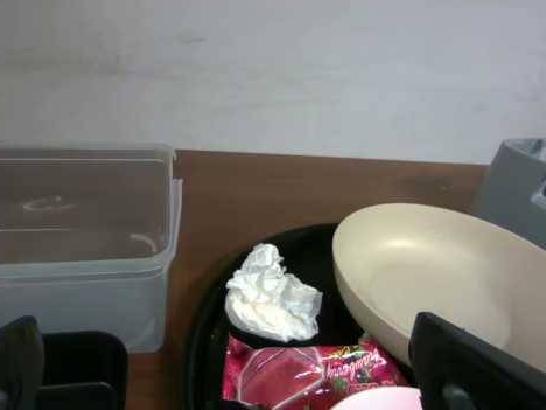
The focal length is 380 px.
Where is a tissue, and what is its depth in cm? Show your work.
Location: (273, 304)
Edge pixels: (238, 269), (307, 339)
Size in pixels = sqrt((307 - 238)^2 + (339 - 269)^2) = 98 px
Real size: about 7.6 cm
Depth = focal length * real size / size in pixels = 380 * 7.6 / 98 = 29.5 cm
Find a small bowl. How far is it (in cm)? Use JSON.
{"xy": [427, 258], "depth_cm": 39.3}
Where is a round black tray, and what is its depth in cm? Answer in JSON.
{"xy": [305, 242], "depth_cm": 41.1}
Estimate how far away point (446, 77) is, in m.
0.582
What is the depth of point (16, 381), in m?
0.084
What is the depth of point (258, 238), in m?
0.428
